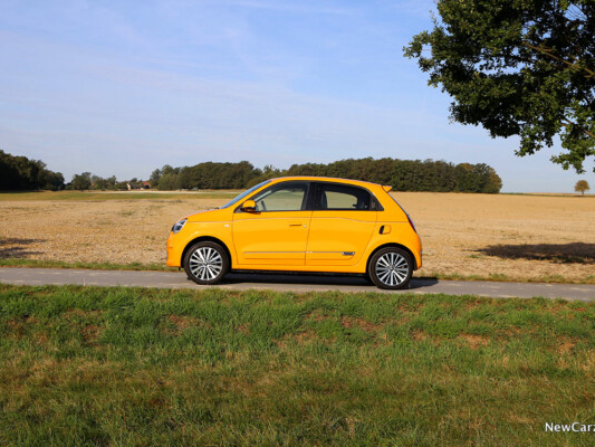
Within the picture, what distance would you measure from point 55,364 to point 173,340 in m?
1.40

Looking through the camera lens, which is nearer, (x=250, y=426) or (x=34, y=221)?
(x=250, y=426)

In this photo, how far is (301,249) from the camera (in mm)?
9633

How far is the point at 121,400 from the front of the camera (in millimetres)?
5064

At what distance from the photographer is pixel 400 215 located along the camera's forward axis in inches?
384

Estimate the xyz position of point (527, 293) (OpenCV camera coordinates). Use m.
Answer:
(4.06, 1.23, 9.85)

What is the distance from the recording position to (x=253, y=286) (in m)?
9.74

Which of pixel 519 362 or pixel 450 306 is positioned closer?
pixel 519 362

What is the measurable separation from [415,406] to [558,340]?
342cm

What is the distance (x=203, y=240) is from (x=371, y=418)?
5724 mm

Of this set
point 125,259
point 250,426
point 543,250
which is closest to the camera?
point 250,426

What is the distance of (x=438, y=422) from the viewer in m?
4.73

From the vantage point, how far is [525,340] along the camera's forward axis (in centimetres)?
741

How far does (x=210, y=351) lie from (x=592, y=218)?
52284mm

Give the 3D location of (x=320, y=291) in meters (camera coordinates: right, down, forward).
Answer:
(0.39, 1.12, 9.26)

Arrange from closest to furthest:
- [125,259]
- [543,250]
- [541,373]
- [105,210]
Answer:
1. [541,373]
2. [125,259]
3. [543,250]
4. [105,210]

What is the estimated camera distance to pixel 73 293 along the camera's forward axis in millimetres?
8363

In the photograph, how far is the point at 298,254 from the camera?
31.6 ft

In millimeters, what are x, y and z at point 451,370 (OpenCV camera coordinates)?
(1736, 1655, 6295)

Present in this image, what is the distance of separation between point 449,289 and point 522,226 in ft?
106

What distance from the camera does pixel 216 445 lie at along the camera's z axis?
13.7 feet

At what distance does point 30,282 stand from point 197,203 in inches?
2638
